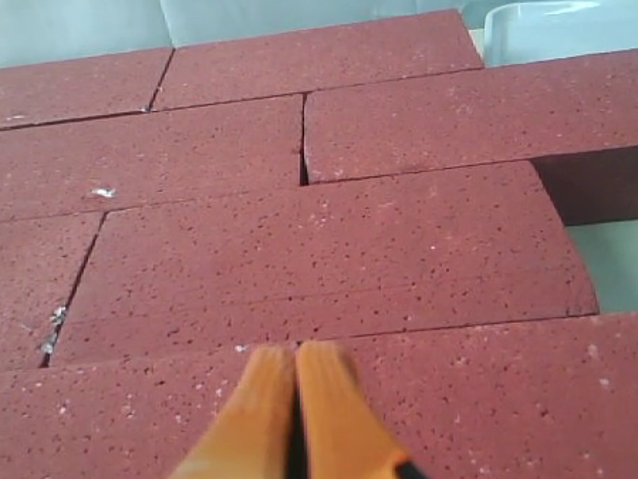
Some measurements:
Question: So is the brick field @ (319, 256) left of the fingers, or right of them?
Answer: right

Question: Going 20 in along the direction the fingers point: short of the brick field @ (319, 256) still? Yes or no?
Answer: no

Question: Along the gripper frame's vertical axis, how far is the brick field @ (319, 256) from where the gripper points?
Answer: down 2.6 in

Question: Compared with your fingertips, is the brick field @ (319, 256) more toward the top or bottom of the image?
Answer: top

